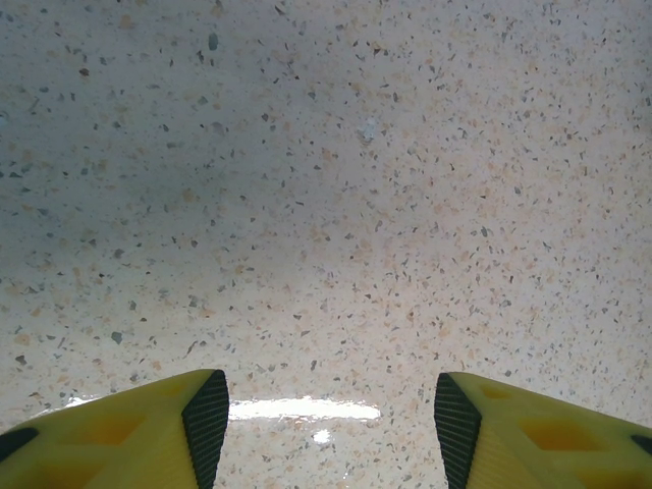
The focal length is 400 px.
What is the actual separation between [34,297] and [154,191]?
5.0 cm

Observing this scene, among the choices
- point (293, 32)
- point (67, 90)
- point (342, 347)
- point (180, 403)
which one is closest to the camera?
point (180, 403)

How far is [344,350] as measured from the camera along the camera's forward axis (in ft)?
0.539

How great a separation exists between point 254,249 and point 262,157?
1.32 inches

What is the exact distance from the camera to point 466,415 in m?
0.077

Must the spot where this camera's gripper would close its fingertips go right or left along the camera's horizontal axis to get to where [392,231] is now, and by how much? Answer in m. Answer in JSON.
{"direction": "right", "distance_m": 0.026}

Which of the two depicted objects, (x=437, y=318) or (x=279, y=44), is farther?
(x=437, y=318)

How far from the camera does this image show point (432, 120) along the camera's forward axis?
165 millimetres

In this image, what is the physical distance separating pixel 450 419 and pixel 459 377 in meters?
0.010

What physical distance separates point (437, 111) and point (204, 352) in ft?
0.439

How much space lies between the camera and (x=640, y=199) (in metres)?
0.215

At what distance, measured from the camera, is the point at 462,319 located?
18.3 centimetres

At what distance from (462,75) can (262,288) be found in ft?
0.400

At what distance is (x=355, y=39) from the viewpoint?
0.492ft

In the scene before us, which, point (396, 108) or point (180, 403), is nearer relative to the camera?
point (180, 403)

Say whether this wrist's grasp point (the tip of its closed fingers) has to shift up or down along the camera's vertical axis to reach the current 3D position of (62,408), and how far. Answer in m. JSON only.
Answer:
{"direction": "down", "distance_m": 0.020}

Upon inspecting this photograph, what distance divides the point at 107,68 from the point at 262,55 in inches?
1.98

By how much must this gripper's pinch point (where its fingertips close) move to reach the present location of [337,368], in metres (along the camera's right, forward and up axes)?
(0.004, 0.071, -0.017)

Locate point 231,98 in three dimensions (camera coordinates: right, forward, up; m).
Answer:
(-0.033, 0.138, 0.051)

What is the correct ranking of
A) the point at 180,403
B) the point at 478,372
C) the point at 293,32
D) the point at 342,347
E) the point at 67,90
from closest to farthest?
the point at 180,403
the point at 67,90
the point at 293,32
the point at 342,347
the point at 478,372

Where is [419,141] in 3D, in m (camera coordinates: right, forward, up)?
(0.039, 0.165, 0.043)

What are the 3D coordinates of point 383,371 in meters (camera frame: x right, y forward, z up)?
(0.025, 0.172, -0.055)

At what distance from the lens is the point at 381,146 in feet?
0.522

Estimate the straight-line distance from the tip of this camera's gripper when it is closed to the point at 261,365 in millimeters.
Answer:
66

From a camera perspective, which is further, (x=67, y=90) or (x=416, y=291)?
(x=416, y=291)

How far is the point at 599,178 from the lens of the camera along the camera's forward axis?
203 mm

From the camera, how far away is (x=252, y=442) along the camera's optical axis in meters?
0.155
